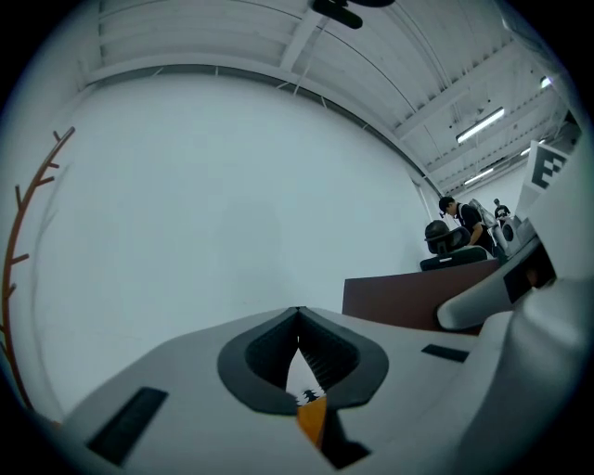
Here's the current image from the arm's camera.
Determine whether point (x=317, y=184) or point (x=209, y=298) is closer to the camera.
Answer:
Point (x=209, y=298) is closer.
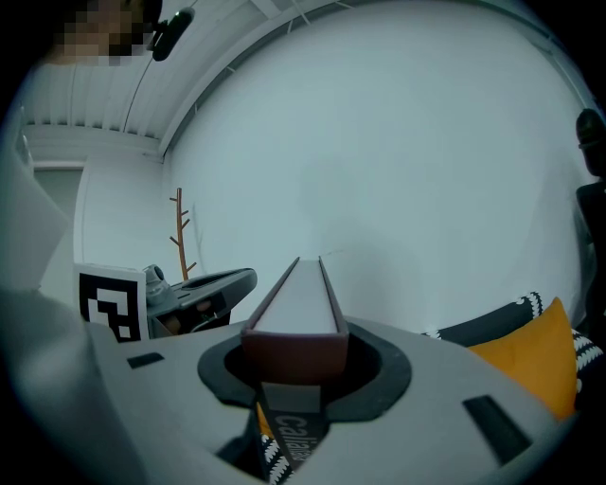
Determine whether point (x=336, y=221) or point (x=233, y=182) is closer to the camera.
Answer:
Point (x=336, y=221) is closer.
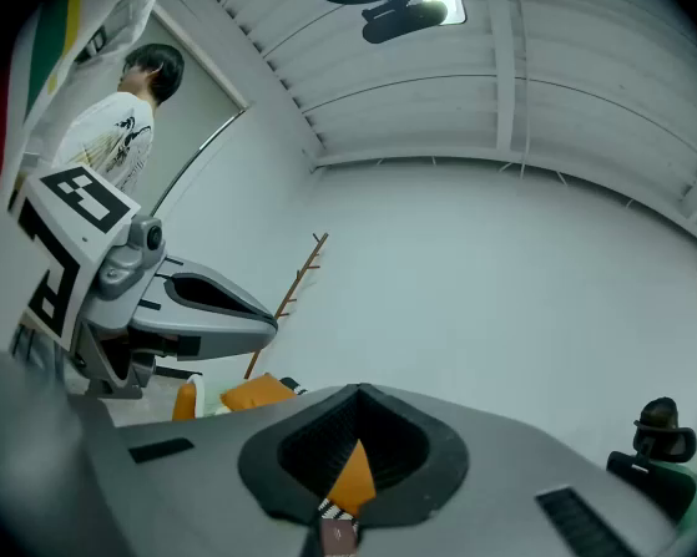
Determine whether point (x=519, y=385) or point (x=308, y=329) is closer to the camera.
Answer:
Point (x=519, y=385) is closer.
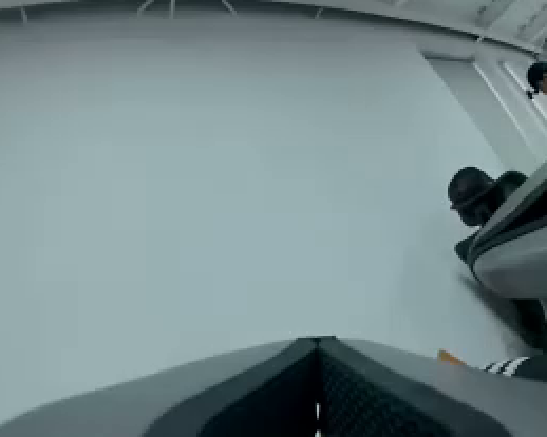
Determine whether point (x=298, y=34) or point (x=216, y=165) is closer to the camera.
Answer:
Point (x=216, y=165) is closer.
